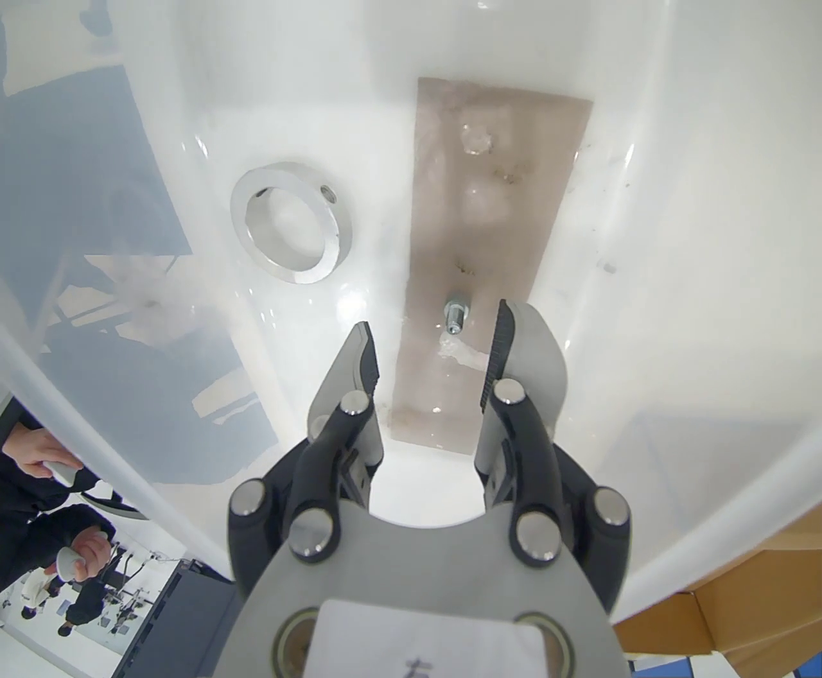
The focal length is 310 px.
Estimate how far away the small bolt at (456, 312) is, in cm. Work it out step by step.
True size ≈ 1.8 cm
Edges: (456, 299), (456, 334)
Size in pixels = 334 - 299 = 35 px
Distance = focal length * true size / size in pixels = 310 * 1.8 / 35 = 15.9 cm
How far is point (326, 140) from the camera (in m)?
0.116
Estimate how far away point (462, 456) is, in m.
0.236
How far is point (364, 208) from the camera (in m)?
0.131
